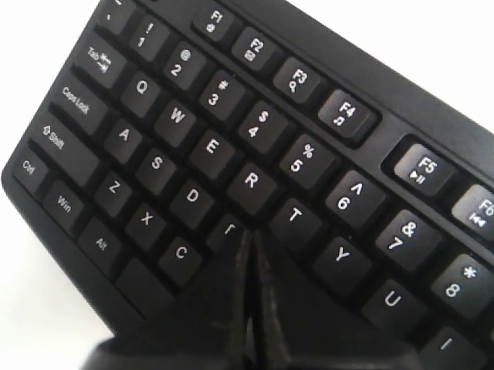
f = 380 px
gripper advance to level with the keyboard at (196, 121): 4 cm.
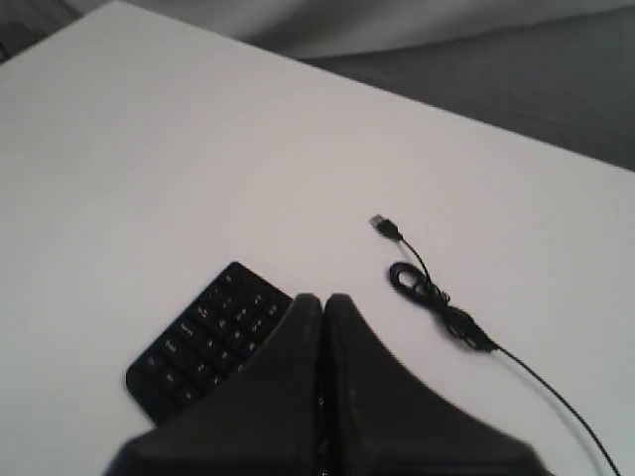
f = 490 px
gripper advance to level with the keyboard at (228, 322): 28 cm.
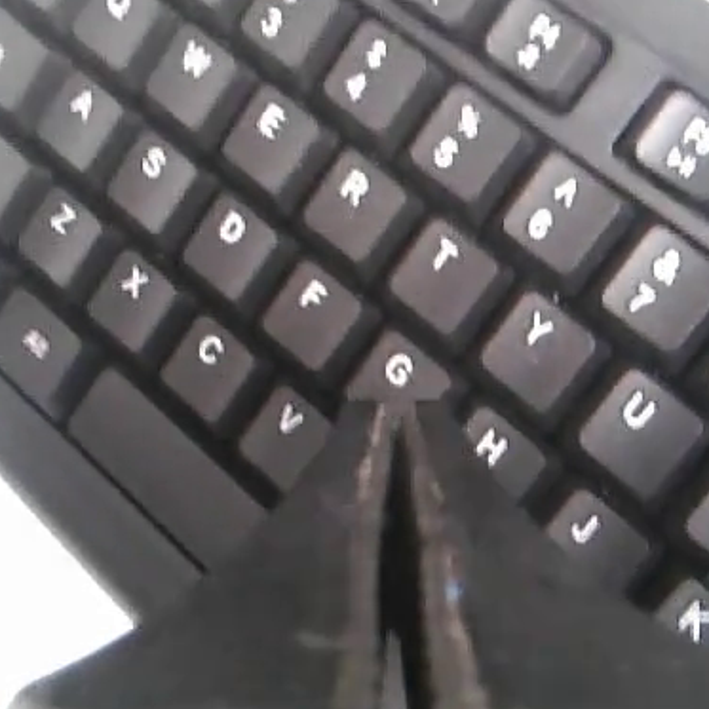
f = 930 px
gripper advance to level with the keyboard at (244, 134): 6 cm.
